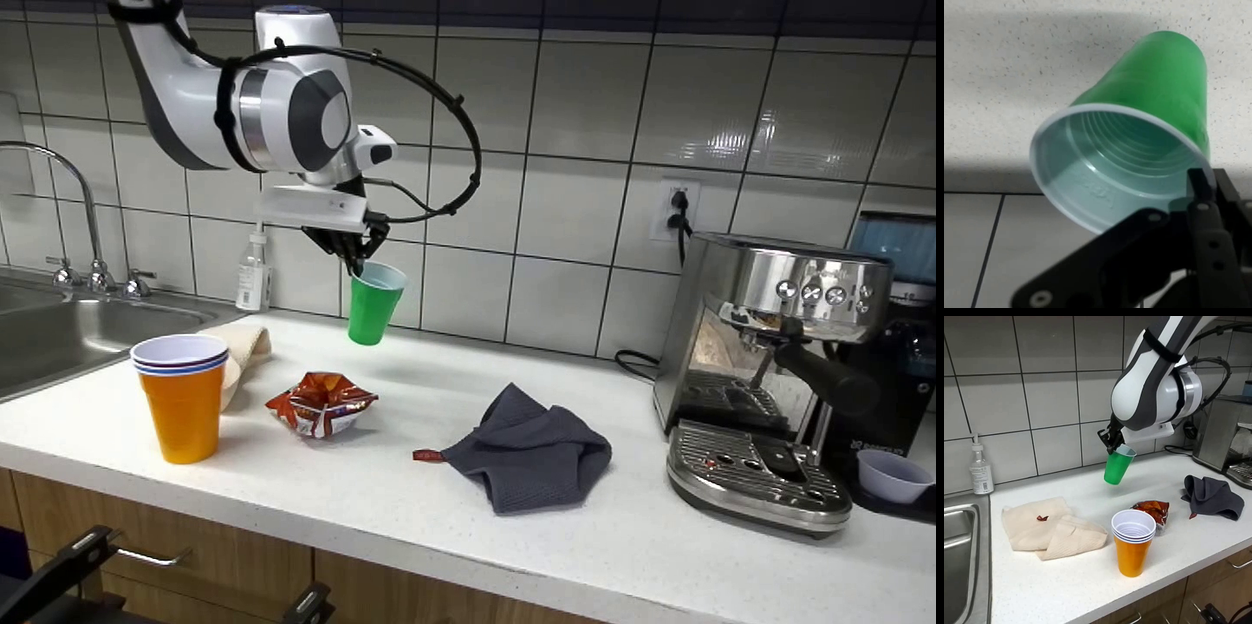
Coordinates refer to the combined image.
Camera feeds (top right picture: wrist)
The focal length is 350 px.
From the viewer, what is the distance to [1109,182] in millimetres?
191

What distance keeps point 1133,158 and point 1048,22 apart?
0.180 metres

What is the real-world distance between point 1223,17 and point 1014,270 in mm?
403

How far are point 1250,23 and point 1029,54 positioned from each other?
0.680 feet

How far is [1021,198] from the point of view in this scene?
0.556 metres

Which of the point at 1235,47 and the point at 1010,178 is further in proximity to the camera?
the point at 1010,178

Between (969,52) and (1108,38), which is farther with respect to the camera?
(969,52)

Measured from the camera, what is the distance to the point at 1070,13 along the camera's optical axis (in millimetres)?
308

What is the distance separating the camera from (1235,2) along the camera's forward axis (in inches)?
10.94

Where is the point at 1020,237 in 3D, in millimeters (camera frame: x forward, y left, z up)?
(516, 110, -120)

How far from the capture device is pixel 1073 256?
4.07 inches

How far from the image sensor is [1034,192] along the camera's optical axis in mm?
550

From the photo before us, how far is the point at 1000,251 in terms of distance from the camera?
503mm

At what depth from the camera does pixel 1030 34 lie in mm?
330

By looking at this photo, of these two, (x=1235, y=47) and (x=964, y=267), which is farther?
(x=964, y=267)

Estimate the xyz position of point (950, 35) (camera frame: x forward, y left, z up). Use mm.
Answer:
(342, 134, 109)

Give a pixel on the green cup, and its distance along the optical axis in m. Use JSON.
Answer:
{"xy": [1132, 131], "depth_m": 0.205}

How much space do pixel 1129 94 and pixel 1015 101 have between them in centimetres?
28.8
